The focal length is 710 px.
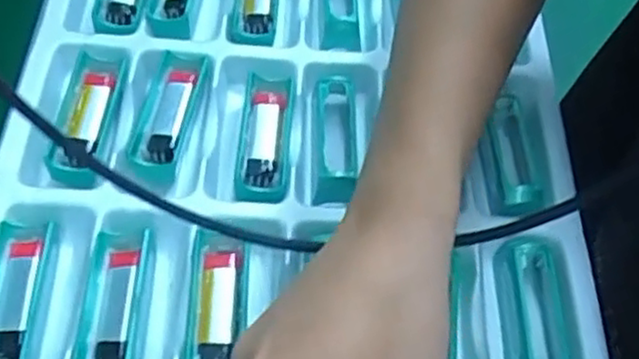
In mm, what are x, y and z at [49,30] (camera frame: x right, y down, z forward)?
(-164, -91, 438)

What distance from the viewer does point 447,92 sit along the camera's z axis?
0.31 metres

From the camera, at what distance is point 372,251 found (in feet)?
0.88

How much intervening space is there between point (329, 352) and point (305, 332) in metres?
0.01

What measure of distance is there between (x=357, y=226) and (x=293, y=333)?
0.05 meters

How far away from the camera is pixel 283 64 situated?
1.416ft

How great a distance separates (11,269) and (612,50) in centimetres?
32.7

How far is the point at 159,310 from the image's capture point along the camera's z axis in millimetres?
372

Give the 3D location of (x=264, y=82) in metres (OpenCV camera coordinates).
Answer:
(-0.032, -0.057, 0.419)

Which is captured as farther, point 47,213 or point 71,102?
point 71,102

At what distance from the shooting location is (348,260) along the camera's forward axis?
0.885 feet

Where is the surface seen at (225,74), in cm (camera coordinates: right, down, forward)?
(-5.8, -6.4, 43.7)

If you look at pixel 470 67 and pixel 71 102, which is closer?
pixel 470 67

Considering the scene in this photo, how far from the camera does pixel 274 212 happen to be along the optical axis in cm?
37.9

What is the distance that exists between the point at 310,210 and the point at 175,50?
134 millimetres

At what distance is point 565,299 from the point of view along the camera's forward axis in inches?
14.33

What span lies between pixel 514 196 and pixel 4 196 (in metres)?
0.27

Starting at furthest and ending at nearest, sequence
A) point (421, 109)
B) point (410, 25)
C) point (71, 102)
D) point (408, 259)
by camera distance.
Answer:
point (71, 102) > point (410, 25) > point (421, 109) > point (408, 259)

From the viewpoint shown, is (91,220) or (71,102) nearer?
(91,220)

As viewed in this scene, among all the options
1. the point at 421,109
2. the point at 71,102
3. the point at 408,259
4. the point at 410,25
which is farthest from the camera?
the point at 71,102

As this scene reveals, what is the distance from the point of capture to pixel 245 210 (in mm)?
378

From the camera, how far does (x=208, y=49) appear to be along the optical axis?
434 millimetres

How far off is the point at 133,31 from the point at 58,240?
138mm
